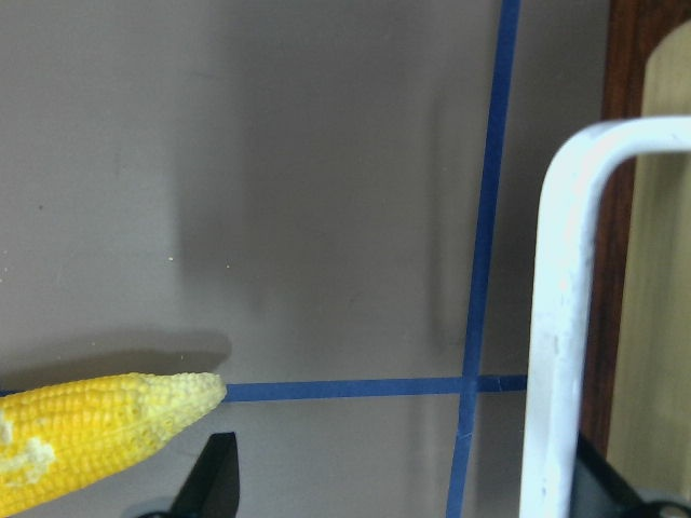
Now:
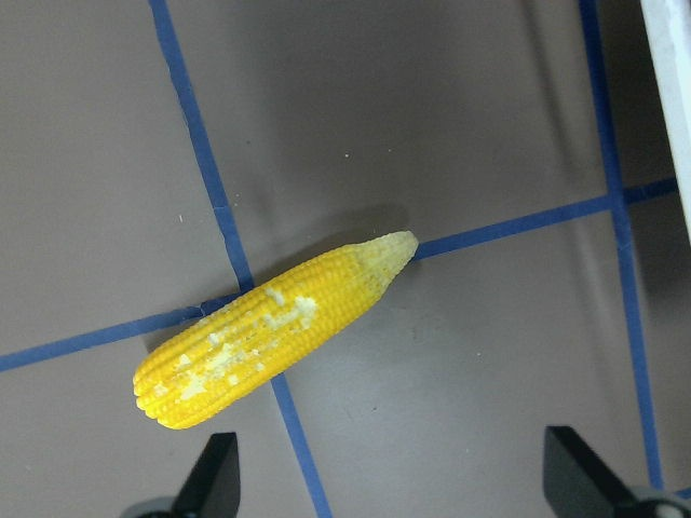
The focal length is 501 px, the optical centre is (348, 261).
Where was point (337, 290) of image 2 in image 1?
[91, 442]
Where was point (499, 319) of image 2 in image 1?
[309, 490]
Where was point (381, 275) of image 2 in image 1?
[162, 429]
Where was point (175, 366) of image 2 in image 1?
out of view
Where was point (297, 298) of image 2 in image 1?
[32, 439]
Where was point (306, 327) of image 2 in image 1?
[32, 481]
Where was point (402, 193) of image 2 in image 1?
[229, 320]
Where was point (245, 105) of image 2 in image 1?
[48, 159]
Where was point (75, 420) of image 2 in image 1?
out of view
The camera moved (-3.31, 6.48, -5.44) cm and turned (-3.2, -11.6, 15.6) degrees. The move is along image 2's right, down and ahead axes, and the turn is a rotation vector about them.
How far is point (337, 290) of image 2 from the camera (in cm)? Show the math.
Same point in image 1: (91, 442)
Lens distortion: small
Without the rotation = (91, 442) rotated by (3.2, 11.6, -15.6) degrees = (259, 444)
Shift in y = 444 - 290 = 154 px
Pixels from centre = 444 - 261 = 183 px
Depth = (focal length * move down - pixels from centre * move ahead) / shift = (501 * 6.48 - 183 * (-5.44)) / 154 = (3246.48 - (-995.52)) / 154 = 4242 / 154 = 27.5 cm
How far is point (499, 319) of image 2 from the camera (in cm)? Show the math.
Same point in image 1: (309, 490)
Lens distortion: small
Without the rotation = (309, 490) rotated by (3.2, 11.6, -15.6) degrees = (468, 449)
Shift in y = 449 - 319 = 130 px
Pixels from centre = 449 - 261 = 188 px
Depth = (focal length * move down - pixels from centre * move ahead) / shift = (501 * 6.48 - 188 * (-5.44)) / 130 = (3246.48 - (-1022.72)) / 130 = 4269.2 / 130 = 32.8 cm
